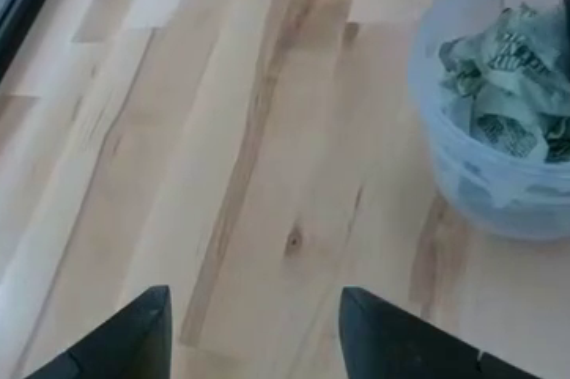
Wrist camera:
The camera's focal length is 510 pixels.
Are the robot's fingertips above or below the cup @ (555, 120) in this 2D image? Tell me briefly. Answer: The robot's fingertips appear below the cup @ (555, 120) in the 2D image.
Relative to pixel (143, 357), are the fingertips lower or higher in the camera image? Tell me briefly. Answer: The fingertips are higher in the camera image.
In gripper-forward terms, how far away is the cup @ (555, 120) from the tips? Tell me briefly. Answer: Still 9.1 cm.
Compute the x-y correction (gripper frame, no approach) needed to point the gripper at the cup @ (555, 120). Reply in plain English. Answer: 11.6 cm to the right and 2.7 cm up in the end effector's frame.
